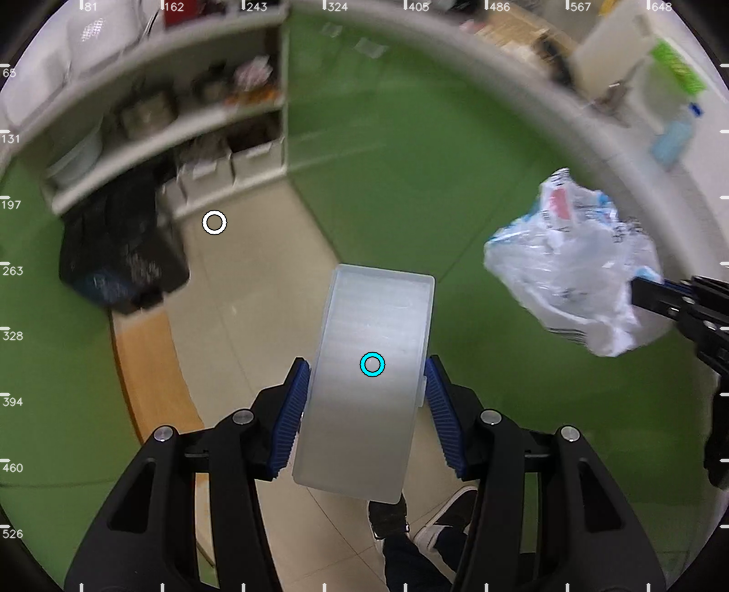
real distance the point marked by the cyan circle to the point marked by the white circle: 1155 mm
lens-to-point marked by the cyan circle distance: 122 mm
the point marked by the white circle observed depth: 1030 mm
